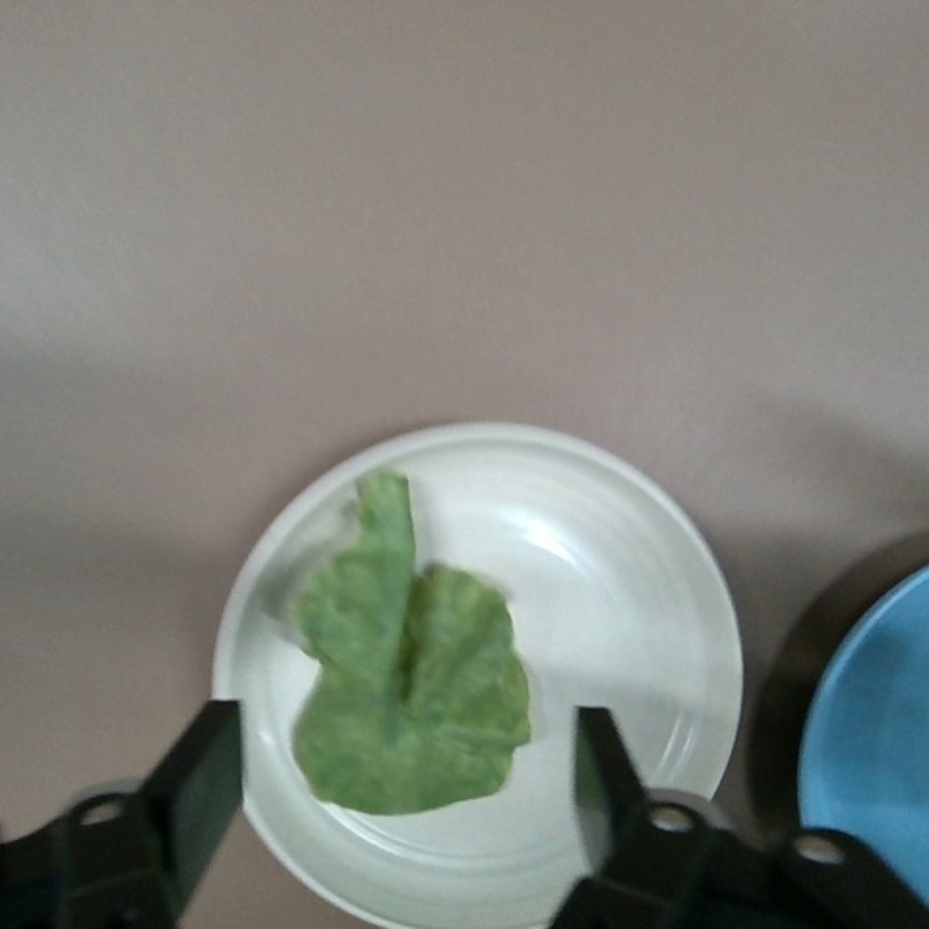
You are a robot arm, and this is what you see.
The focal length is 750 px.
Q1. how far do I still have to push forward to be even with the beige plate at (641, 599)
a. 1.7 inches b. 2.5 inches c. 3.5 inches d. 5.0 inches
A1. d

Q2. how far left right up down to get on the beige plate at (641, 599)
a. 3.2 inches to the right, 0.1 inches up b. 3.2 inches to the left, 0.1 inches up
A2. a

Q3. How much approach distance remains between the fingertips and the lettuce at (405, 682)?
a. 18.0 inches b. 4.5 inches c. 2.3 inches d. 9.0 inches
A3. b

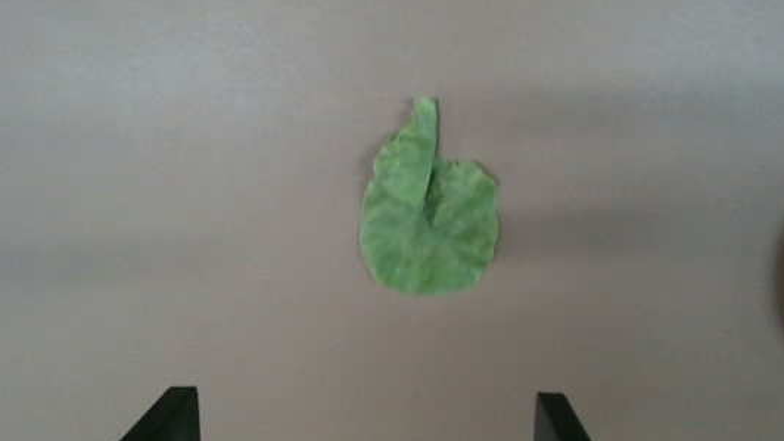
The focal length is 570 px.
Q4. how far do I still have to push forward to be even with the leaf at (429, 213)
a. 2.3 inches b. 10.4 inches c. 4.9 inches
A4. b

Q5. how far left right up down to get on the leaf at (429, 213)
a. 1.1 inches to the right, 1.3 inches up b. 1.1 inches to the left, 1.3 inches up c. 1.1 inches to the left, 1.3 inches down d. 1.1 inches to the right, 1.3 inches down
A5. a

